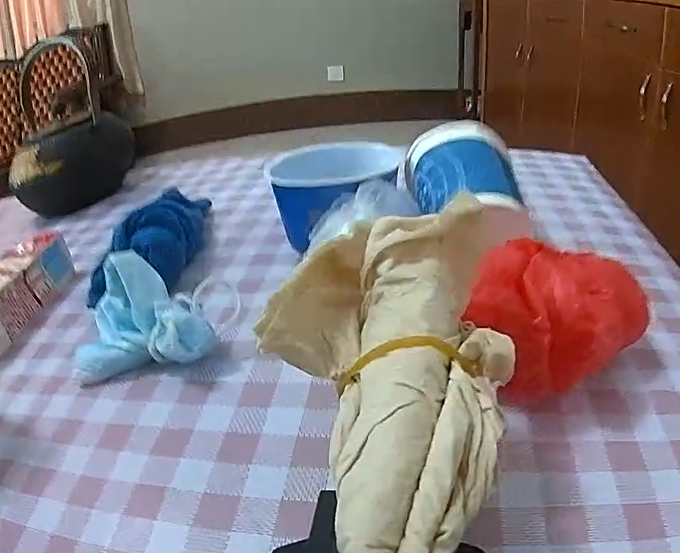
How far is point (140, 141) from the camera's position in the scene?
252.0 centimetres

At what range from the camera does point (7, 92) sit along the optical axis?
2059 millimetres

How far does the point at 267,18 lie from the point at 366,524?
2.644m

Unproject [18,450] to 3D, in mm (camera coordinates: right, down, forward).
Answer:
(-150, 70, 177)

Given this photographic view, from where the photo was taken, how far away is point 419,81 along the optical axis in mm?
2529

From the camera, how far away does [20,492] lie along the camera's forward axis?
0.508 feet

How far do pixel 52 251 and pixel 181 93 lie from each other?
8.007 feet

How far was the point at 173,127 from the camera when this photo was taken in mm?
2514

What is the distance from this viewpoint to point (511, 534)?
0.126 m

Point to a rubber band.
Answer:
(415, 340)

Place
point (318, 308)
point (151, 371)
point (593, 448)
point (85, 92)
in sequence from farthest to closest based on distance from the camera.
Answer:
point (85, 92), point (151, 371), point (593, 448), point (318, 308)

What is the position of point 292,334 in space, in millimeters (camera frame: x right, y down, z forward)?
(-12, 15, 126)

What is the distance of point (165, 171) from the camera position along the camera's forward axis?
1.739 ft

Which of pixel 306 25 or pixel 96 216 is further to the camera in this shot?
pixel 306 25

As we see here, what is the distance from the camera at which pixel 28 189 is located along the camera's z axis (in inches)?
16.42

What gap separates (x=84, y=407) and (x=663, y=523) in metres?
0.241

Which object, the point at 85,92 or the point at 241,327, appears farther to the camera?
the point at 85,92

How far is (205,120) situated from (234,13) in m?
0.614
